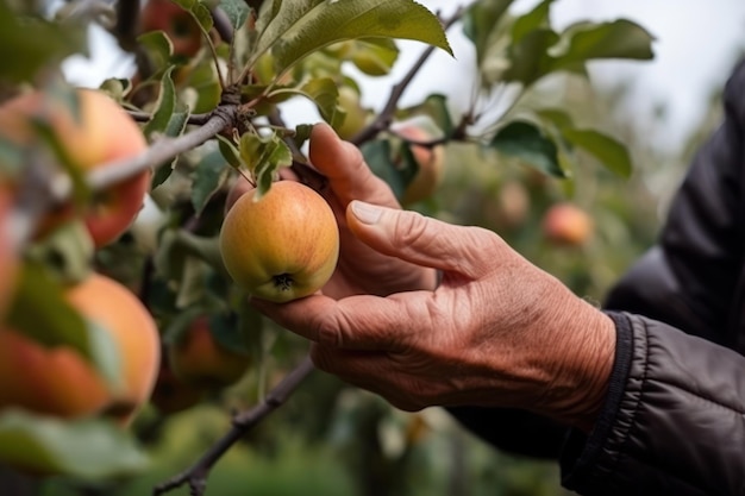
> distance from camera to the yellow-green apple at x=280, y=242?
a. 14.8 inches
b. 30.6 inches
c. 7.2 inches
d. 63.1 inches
b
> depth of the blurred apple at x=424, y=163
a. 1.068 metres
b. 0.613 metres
a
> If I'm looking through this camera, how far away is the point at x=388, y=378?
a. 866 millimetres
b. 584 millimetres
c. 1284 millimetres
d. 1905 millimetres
a
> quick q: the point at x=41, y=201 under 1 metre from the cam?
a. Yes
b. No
a
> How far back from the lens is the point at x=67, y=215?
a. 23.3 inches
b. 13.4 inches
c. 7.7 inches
a
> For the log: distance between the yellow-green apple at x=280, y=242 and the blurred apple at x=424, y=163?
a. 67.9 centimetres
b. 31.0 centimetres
b
